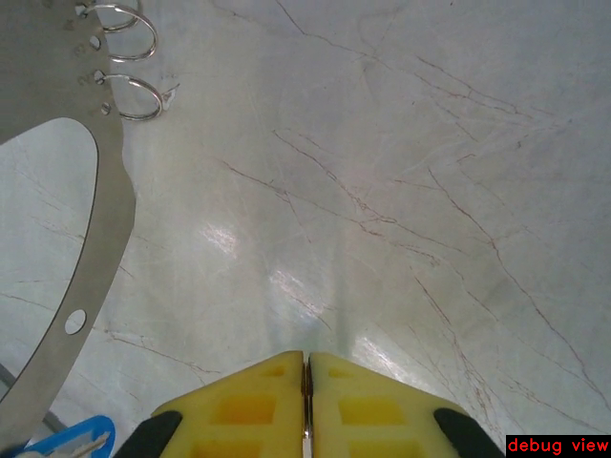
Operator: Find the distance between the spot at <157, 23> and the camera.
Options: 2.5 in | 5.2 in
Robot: 5.2 in
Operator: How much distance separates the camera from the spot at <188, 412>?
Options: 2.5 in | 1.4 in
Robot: 2.5 in
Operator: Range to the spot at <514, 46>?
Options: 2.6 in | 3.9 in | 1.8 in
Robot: 3.9 in
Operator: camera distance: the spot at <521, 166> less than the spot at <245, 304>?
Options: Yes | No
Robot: Yes
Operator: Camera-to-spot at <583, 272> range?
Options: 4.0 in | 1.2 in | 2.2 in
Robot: 4.0 in
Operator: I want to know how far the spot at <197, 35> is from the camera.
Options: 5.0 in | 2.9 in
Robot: 5.0 in
